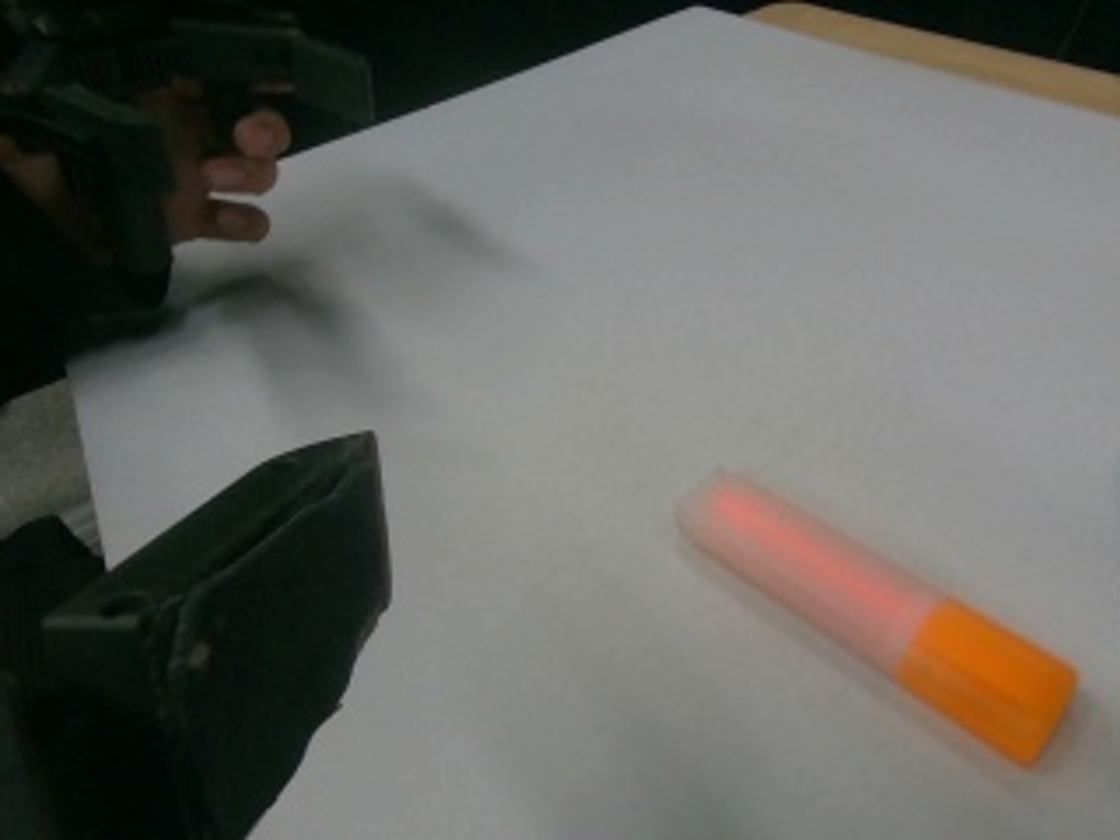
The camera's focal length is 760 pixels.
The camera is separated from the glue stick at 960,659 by 0.19 m.
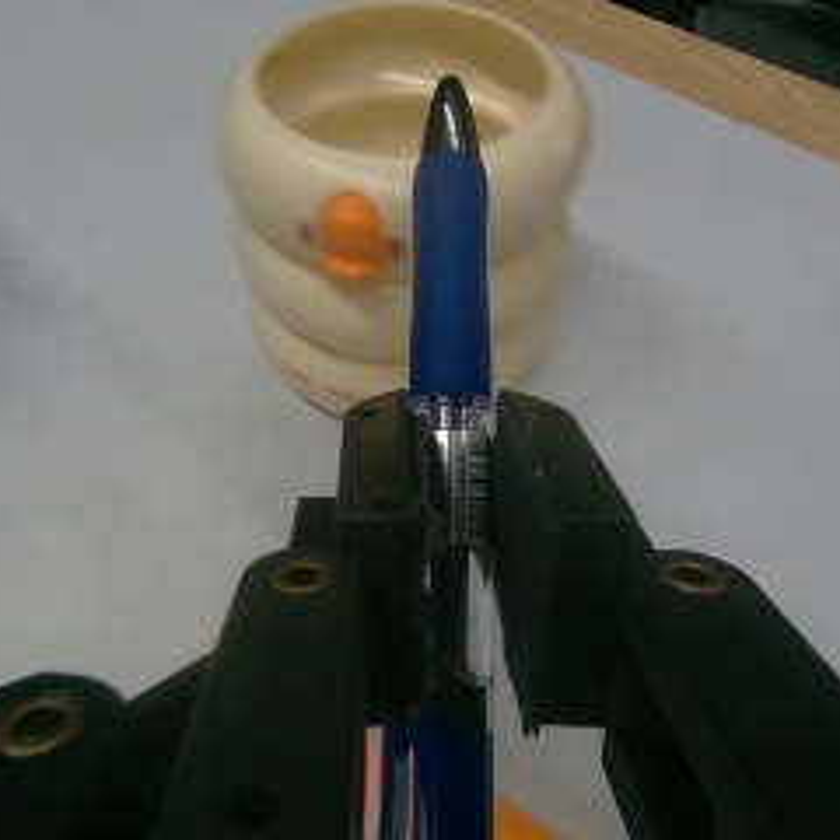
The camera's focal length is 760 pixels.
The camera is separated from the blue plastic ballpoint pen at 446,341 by 0.09 m.
